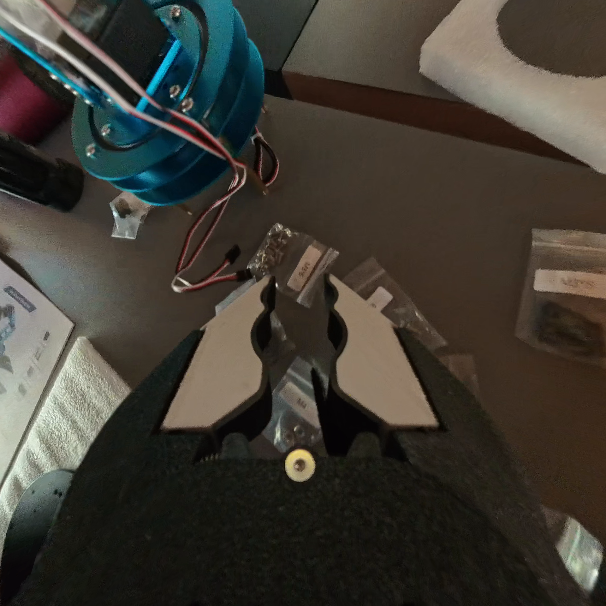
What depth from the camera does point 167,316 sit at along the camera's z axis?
0.207 m

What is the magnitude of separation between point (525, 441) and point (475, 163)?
14.3 centimetres

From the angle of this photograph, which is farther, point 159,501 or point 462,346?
point 462,346

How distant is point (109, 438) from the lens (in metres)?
0.060

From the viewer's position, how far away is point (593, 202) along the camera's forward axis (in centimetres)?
12.0

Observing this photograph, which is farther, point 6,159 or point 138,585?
point 6,159

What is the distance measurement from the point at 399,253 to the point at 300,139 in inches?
4.50

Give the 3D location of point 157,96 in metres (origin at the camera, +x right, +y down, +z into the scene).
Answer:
(-0.075, -0.107, 0.132)

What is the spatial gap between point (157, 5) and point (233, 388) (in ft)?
0.700

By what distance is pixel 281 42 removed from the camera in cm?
20.6

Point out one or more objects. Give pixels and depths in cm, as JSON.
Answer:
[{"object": "booklet", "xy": [26, 328], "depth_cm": 27.9}]

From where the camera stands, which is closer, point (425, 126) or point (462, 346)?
point (462, 346)

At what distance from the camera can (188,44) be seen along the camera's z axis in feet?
0.421

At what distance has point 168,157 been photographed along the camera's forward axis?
0.124 m

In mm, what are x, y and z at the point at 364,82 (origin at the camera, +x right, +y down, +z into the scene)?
(42, -151, 174)

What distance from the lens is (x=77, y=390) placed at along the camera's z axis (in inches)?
8.97

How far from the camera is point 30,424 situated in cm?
25.5

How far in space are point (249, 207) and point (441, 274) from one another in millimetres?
141
